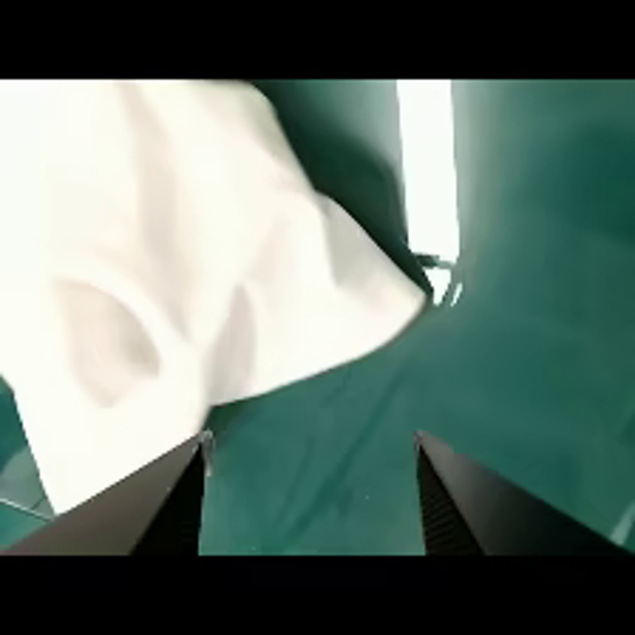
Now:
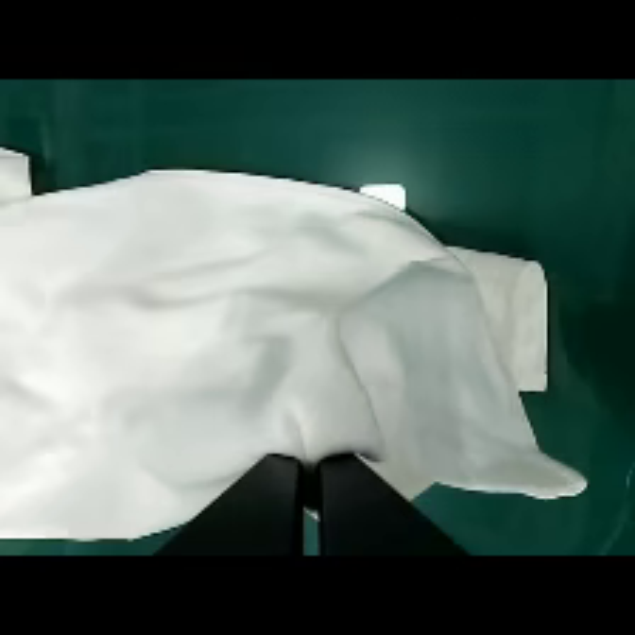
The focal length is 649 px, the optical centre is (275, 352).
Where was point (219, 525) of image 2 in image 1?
on the gripper
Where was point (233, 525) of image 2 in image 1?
on the gripper
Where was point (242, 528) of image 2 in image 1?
on the gripper
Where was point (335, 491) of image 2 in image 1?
on the gripper
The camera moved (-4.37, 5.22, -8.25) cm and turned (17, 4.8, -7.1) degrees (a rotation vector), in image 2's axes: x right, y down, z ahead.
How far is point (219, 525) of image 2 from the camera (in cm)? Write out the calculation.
Match in image 1: it moves with the camera, so can't triangulate
Depth by eye ~ 11.3 cm
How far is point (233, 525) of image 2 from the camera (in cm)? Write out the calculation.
Match in image 1: it moves with the camera, so can't triangulate
Depth by eye ~ 11.3 cm
